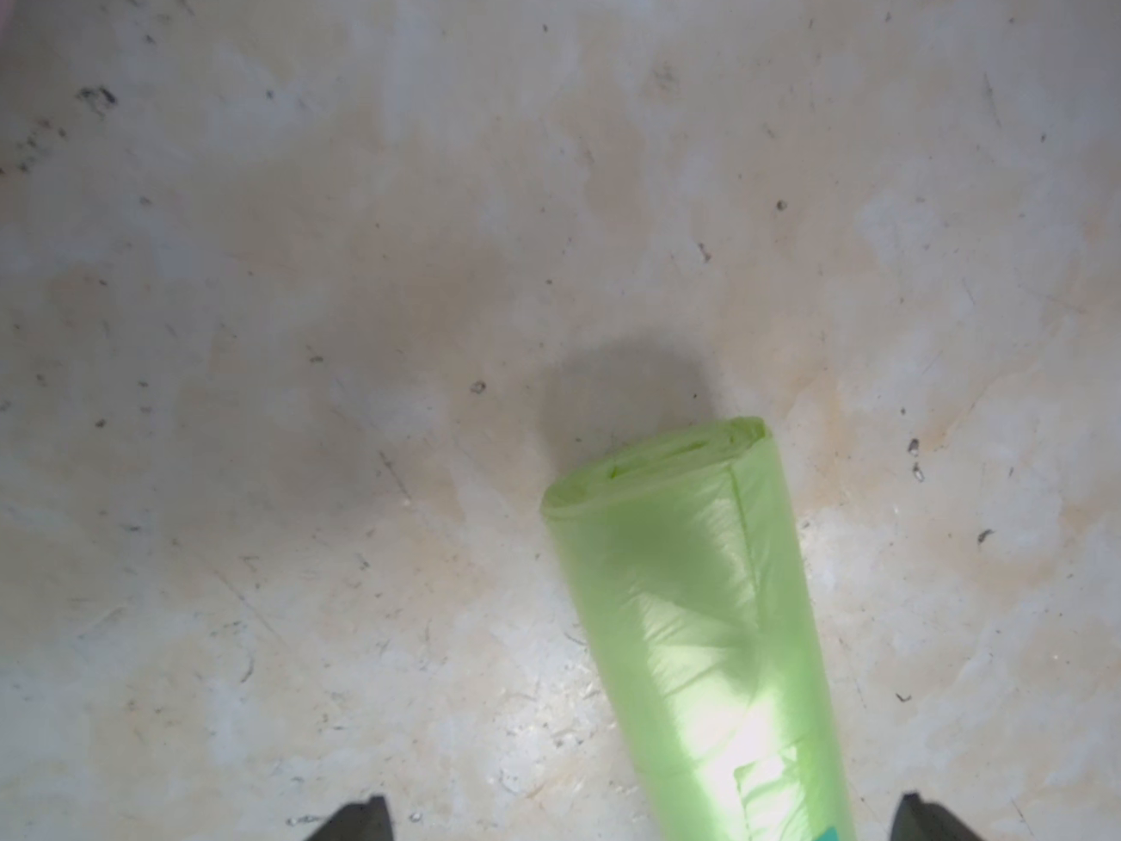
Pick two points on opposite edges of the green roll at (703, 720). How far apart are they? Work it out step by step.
True span ≈ 4.4 cm
Opposite edges: (629, 747), (825, 678)
Span in the image = √((825 − 629)² + (747 − 678)²) = 208 px
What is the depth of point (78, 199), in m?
0.111
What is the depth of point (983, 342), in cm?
15.0
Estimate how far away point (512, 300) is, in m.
0.129
